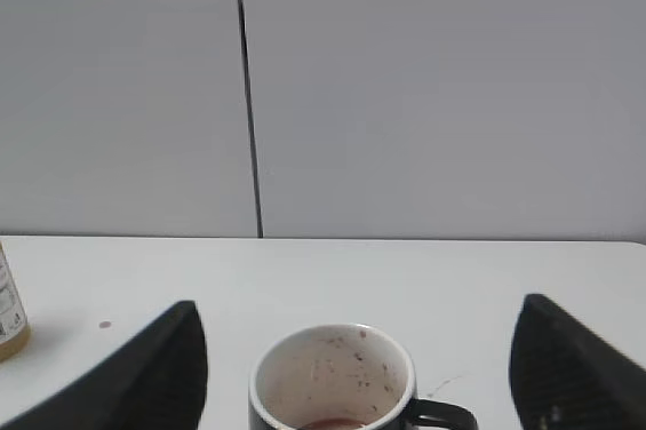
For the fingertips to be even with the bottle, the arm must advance 25.0 centimetres.
